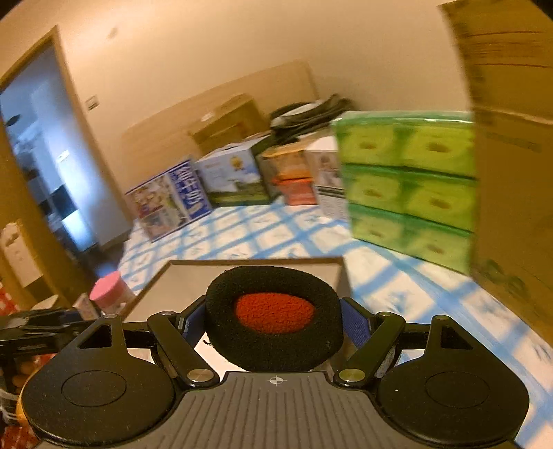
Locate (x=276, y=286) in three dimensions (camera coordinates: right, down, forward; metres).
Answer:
(0.000, 0.027, 0.145)

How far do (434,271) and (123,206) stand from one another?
74.34 inches

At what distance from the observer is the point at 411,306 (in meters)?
0.346

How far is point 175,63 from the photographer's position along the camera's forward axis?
51.82 inches

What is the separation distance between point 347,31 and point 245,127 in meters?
0.802

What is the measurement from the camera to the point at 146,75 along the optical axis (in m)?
1.295

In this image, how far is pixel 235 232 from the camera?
0.756m

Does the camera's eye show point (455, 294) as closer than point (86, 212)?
Yes

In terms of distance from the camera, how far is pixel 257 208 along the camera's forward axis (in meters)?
0.852

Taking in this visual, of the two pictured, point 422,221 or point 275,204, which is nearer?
point 422,221

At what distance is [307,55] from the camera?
140.6 cm

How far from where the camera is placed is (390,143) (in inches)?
14.34

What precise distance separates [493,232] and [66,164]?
3.471m

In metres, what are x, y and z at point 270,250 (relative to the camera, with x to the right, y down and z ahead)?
(-0.015, 0.029, 0.609)

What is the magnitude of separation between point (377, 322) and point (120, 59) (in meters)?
1.977

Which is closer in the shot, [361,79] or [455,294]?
[455,294]

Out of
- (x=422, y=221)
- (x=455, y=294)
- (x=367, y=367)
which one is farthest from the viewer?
(x=422, y=221)

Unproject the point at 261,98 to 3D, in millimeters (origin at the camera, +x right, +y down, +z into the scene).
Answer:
(-98, -926, 1531)

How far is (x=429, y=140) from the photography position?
306 millimetres

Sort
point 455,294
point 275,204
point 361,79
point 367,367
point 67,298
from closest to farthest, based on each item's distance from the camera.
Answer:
point 367,367 → point 455,294 → point 275,204 → point 361,79 → point 67,298

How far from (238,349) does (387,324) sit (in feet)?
0.221

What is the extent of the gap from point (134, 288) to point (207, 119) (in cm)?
110.2

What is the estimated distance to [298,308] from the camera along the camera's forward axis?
0.133m
